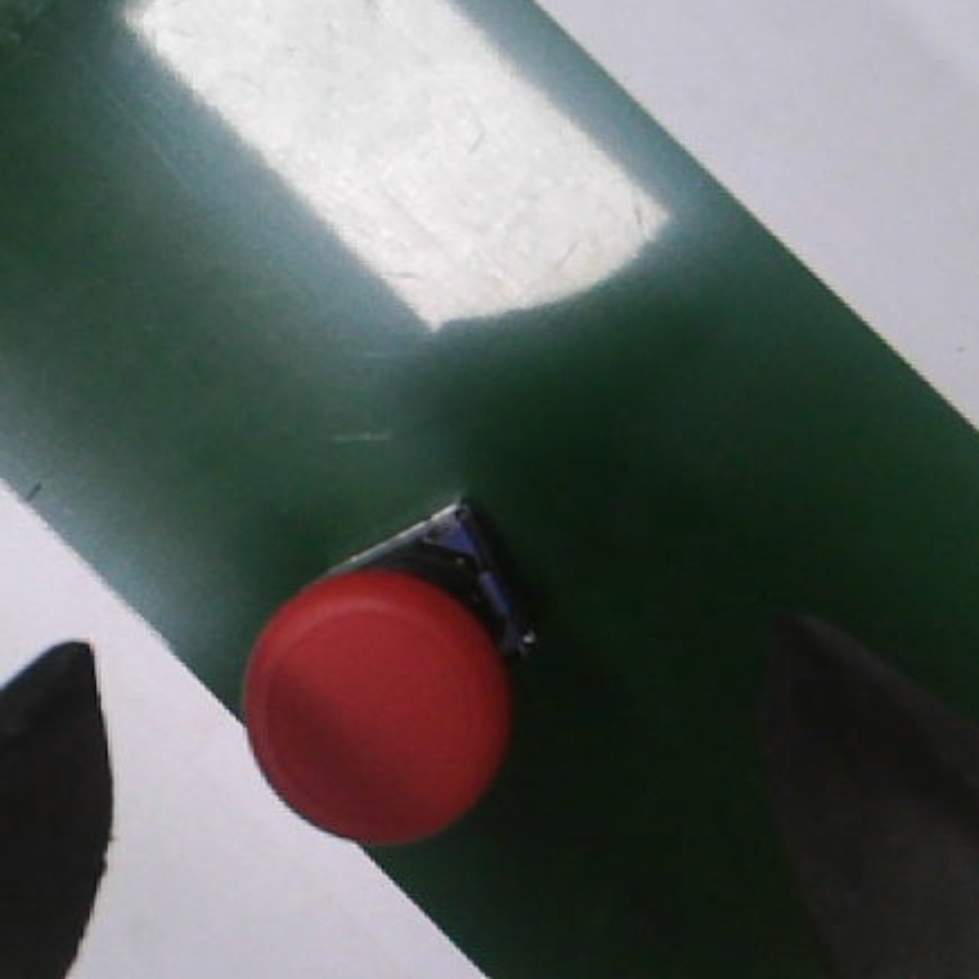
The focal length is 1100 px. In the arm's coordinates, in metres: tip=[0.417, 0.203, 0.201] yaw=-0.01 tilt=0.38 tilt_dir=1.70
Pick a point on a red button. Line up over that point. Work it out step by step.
Red button: at (378, 692)
Going straight down, the gripper lands at: (459, 682)
Error right in the image ≈ -0.009 m
Error up in the image ≈ -0.001 m
Image right, in the arm's axes = (cos(yaw), sin(yaw)) = (cos(-0.01), sin(-0.01)) = (1.000, -0.010)
Image up, in the arm's axes = (-sin(yaw), cos(yaw)) = (0.010, 1.000)
Move = error right × image right + error up × image up = -0.009 × (1.000, -0.010) + (-0.001) × (0.010, 1.000) = (-0.009, -0.001) m
Target = tip + move = (0.417, 0.203) + (-0.009, -0.001) = (0.408, 0.202) m
Distance to move = √((-0.009)² + (-0.001)²) = 0.009 m
Lined up already (within 0.02 m)? 0.009 < 0.02, so yes
